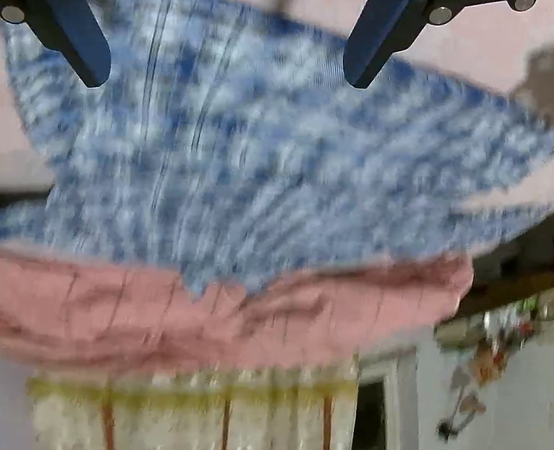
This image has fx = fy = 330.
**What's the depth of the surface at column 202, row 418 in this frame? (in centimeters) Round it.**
112 cm

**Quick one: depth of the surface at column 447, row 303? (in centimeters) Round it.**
81 cm

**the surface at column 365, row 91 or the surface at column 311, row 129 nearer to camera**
The surface at column 365, row 91

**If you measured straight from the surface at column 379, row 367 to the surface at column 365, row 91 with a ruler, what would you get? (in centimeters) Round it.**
163 cm

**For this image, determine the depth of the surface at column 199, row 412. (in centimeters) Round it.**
113 cm

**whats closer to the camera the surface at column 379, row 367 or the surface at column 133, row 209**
The surface at column 133, row 209

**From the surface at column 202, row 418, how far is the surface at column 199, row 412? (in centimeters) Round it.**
3 cm

